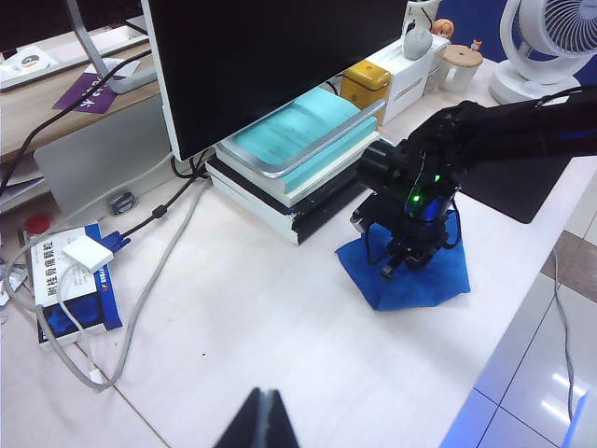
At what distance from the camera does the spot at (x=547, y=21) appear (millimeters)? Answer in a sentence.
The image puts the spot at (x=547, y=21) at a depth of 814mm.

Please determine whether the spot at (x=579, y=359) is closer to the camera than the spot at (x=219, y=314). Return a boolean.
False

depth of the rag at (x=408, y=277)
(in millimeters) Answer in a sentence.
The camera's distance to the rag at (x=408, y=277) comes out to 644mm.

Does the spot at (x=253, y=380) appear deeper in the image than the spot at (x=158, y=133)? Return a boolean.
False

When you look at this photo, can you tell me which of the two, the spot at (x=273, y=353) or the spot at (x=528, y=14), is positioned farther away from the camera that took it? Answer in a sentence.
Out of the spot at (x=273, y=353) and the spot at (x=528, y=14), the one further from the camera is the spot at (x=528, y=14).

